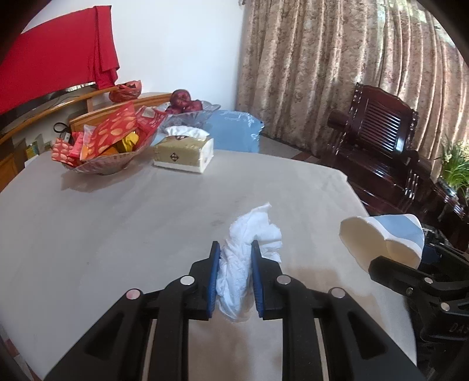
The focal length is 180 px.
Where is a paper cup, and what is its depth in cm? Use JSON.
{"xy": [380, 236], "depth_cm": 9.5}
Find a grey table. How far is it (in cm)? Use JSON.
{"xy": [116, 211], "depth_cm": 25.8}
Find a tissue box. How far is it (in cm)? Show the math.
Pixel: (184, 152)
Edge pixels: (183, 137), (183, 171)
Apparent span = 171 − 137 = 34 px
Physical span ≈ 7.1 cm
Depth = focal length × physical span ÷ apparent span = 180 × 7.1 ÷ 34 = 37.6 cm
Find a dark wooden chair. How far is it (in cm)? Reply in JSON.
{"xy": [380, 140], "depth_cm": 115.0}
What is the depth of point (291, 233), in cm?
26.1
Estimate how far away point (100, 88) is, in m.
0.737
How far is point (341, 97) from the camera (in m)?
1.385
